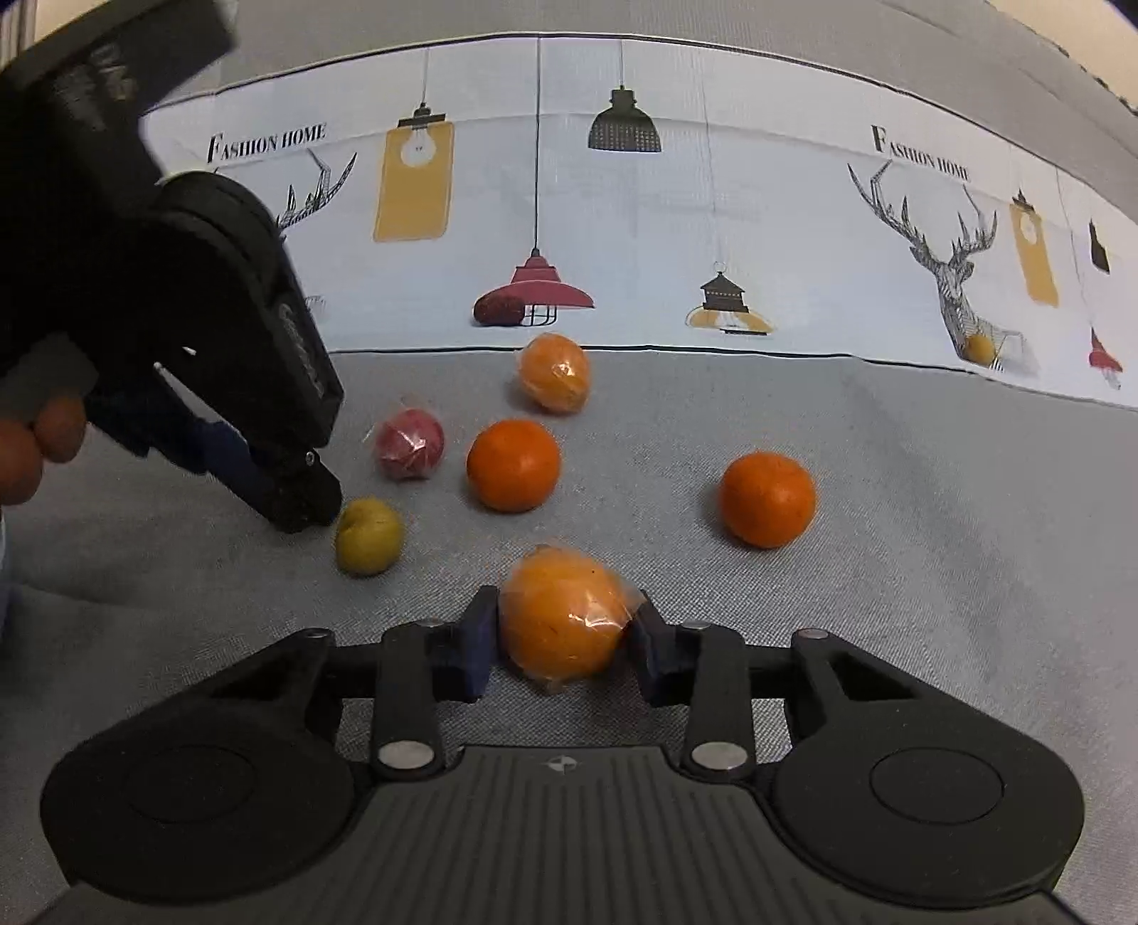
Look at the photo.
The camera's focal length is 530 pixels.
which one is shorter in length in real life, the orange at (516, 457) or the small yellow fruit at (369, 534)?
the small yellow fruit
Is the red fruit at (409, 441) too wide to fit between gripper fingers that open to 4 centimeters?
no
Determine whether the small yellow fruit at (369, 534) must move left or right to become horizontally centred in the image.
right
